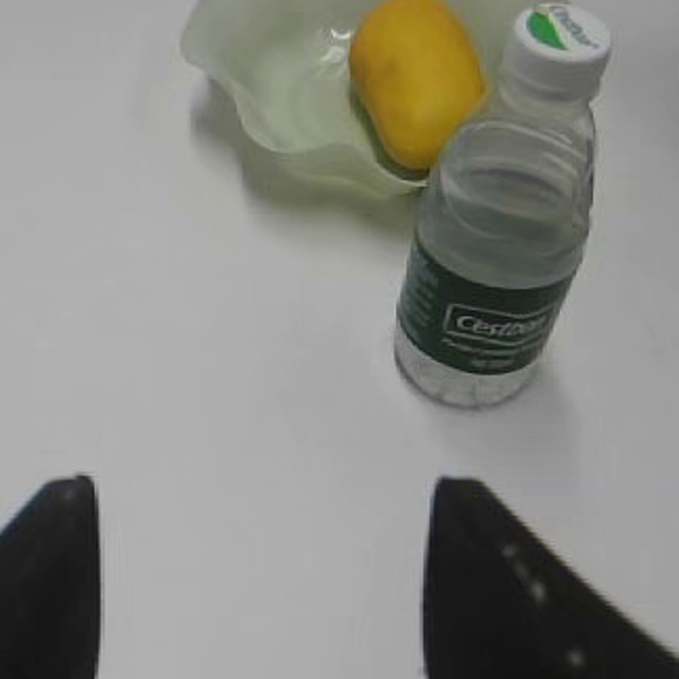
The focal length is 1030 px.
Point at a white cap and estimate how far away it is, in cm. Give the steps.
Pixel: (556, 53)
Opposite edges: (510, 34), (603, 65)
Apparent span = sqrt((603 - 510)^2 + (65 - 34)^2) = 98 px
Real span ≈ 3.0 cm
Depth = focal length * real span / apparent span = 1030 * 3.0 / 98 = 31.5 cm
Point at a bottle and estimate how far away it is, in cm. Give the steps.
Pixel: (504, 210)
Opposite edges: (425, 187), (587, 221)
Apparent span = sqrt((587 - 425)^2 + (221 - 187)^2) = 166 px
Real span ≈ 5.7 cm
Depth = focal length * real span / apparent span = 1030 * 5.7 / 166 = 35.4 cm
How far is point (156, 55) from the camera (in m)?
0.587
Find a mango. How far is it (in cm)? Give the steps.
Pixel: (415, 72)
Opposite edges: (365, 106), (473, 52)
Apparent span = sqrt((473 - 365)^2 + (106 - 52)^2) = 121 px
Real span ≈ 6.0 cm
Depth = focal length * real span / apparent span = 1030 * 6.0 / 121 = 51.1 cm
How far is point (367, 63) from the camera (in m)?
0.531
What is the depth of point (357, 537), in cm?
38.8
